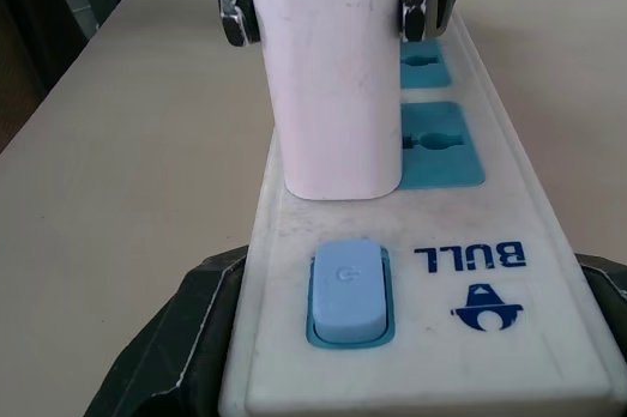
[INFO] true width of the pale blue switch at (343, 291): 1.2 centimeters
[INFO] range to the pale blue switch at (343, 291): 7.1 centimeters
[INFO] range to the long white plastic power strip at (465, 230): 8.5 centimeters
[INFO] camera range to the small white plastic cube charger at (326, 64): 7.5 centimeters
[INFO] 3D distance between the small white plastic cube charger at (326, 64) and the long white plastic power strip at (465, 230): 3.7 centimeters
